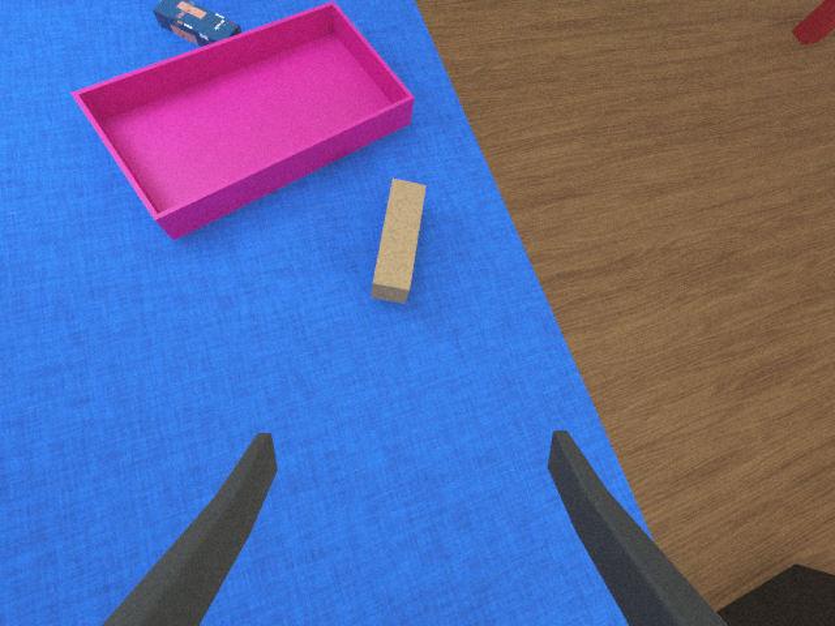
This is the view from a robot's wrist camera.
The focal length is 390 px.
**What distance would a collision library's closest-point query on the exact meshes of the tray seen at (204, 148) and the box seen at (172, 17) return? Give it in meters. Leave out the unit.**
0.02

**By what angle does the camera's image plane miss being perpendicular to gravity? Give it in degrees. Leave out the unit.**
19

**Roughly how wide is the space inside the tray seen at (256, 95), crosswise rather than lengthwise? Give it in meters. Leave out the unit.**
0.16

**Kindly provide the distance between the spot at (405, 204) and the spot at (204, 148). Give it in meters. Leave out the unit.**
0.24

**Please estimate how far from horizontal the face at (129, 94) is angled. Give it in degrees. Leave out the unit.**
90

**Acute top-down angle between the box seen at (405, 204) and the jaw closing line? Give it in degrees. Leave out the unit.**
81

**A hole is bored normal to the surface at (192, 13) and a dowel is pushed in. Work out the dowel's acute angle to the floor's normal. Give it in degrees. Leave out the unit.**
0

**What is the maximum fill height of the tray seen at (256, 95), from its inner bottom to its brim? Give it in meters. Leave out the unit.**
0.04

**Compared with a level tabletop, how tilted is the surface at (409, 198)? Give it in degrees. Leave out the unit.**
0

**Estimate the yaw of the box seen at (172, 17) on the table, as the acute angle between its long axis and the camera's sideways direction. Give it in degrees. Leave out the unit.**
24

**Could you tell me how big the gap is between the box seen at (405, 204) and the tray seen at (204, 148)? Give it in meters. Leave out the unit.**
0.08

